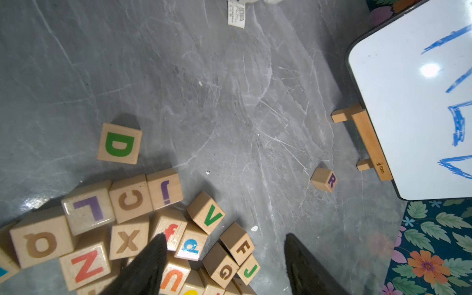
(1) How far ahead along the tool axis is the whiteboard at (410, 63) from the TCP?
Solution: Roughly 20.0 cm ahead of the tips.
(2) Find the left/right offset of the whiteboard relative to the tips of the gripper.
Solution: Should be 26.2 cm to the right.
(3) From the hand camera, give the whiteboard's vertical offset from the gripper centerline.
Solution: You need 8.4 cm up.
